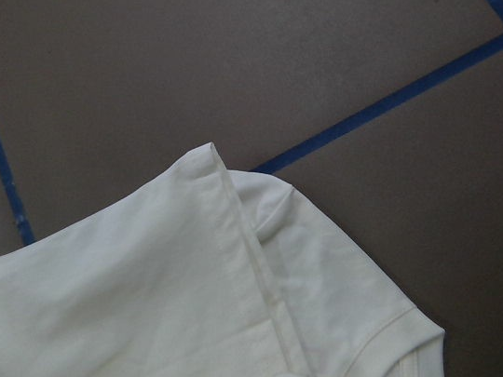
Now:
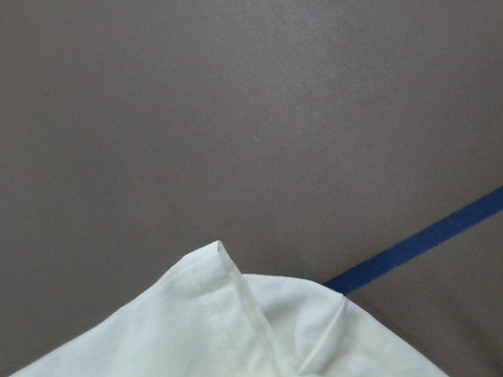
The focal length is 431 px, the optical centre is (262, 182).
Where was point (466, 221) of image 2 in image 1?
[366, 116]
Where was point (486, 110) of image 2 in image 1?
[386, 41]
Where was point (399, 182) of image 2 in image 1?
[323, 92]
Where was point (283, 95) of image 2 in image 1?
[248, 35]
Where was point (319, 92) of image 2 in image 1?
[272, 32]
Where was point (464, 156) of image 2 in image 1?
[368, 73]
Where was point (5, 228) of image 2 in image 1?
[56, 129]
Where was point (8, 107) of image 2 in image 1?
[57, 48]
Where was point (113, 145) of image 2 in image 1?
[129, 72]
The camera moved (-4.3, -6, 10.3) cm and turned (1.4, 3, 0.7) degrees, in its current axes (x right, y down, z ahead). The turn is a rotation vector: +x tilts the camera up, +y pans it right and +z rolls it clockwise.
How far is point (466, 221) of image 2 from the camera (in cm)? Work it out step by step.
In image 1: (366, 116)
Lens distortion: small
With the camera's turn undone = (366, 116) rotated by (-1.4, -3, -0.7) degrees = (341, 126)
Shift in x = 341 - 466 = -125 px
Pixels from centre = 341 - 262 = 79 px
Depth = (focal length * move right - pixels from centre * move ahead) / shift = (431 * (-4.3) - 79 * 10.3) / (-125) = (-1853.3 - 813.7) / (-125) = -2667 / (-125) = 21.3 cm
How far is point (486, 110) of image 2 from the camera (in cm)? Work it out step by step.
In image 1: (386, 41)
Lens distortion: small
With the camera's turn undone = (386, 41) rotated by (-1.4, -3, -0.7) degrees = (359, 53)
Shift in x = 359 - 486 = -127 px
Pixels from centre = 359 - 262 = 97 px
Depth = (focal length * move right - pixels from centre * move ahead) / shift = (431 * (-4.3) - 97 * 10.3) / (-127) = (-1853.3 - 999.1) / (-127) = -2852.4 / (-127) = 22.5 cm
